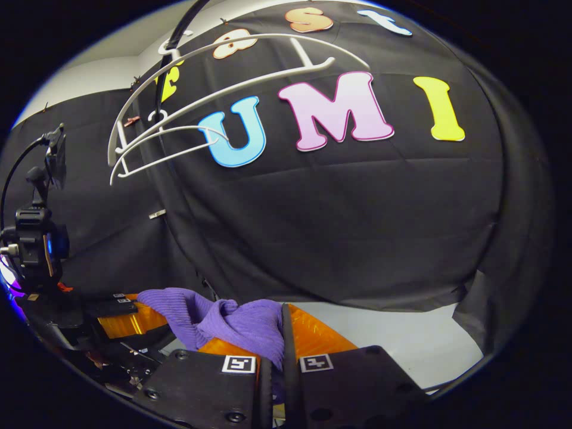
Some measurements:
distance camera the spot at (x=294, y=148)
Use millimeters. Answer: 637mm
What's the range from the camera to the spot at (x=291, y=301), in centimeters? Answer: 100.0cm
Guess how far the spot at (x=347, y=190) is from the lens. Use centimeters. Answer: 63.6cm
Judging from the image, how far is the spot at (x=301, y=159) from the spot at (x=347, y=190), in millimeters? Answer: 202mm
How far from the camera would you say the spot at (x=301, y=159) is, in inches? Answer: 25.4in
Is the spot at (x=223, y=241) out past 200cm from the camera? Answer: no
